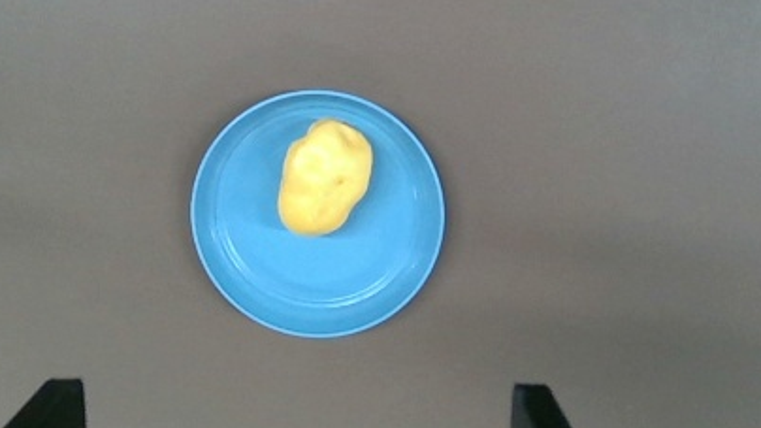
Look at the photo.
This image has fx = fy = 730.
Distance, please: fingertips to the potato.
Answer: 14.8 inches.
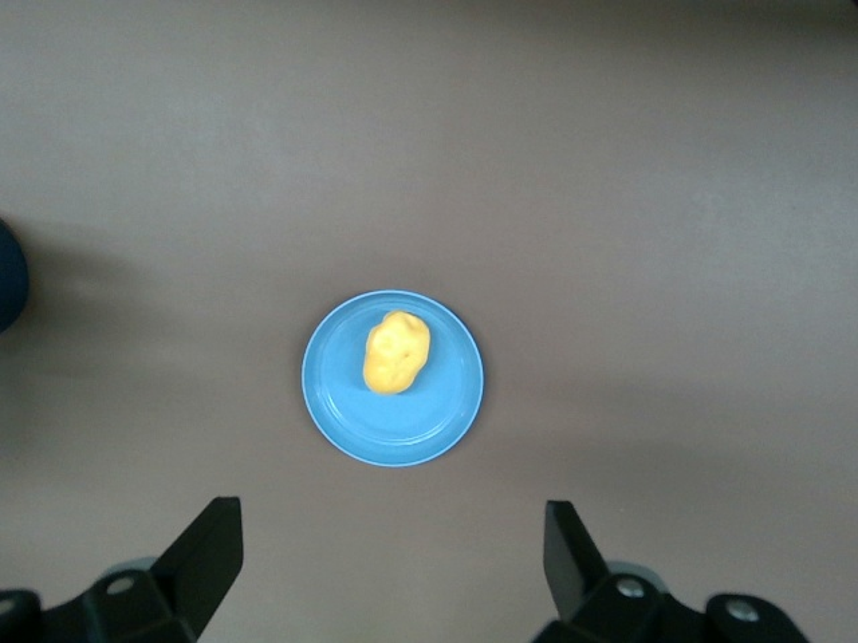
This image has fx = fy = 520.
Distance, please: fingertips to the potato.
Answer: 14.6 inches.
